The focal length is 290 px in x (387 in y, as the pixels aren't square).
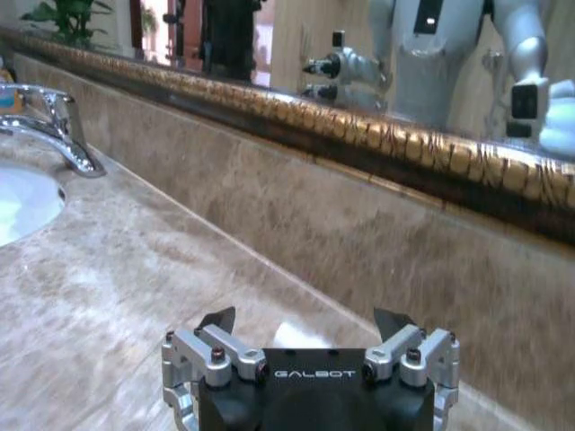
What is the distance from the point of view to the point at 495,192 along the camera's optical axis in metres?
0.24

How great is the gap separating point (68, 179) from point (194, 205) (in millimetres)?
291

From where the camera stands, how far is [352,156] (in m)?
0.31

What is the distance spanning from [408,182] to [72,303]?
36.8 centimetres

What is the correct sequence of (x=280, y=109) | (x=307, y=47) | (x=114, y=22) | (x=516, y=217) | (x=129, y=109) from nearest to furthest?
(x=516, y=217), (x=280, y=109), (x=129, y=109), (x=114, y=22), (x=307, y=47)

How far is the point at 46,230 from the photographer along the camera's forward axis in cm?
42.9

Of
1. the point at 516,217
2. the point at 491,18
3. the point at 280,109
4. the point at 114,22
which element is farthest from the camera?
the point at 114,22

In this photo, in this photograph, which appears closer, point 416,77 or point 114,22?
point 416,77

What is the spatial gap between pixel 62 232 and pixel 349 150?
422 millimetres

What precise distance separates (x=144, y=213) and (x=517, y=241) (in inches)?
20.16

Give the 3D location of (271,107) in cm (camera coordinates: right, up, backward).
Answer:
(-2.3, 10.5, -35.4)

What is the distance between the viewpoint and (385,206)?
0.30m

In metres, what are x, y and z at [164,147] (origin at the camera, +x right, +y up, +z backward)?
(-0.233, 0.105, -0.539)

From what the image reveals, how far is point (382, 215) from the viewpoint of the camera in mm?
309

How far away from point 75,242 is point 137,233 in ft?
0.26

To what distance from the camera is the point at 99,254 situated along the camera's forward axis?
39.6 cm

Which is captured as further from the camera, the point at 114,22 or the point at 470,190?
the point at 114,22

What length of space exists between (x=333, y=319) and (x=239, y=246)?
0.17 metres

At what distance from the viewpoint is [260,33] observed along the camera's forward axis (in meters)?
1.65

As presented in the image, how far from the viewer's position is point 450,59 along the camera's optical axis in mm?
950

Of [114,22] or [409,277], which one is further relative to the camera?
[114,22]

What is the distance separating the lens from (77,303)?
0.32m

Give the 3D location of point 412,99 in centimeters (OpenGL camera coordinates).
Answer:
(43.6, 33.4, -104.4)
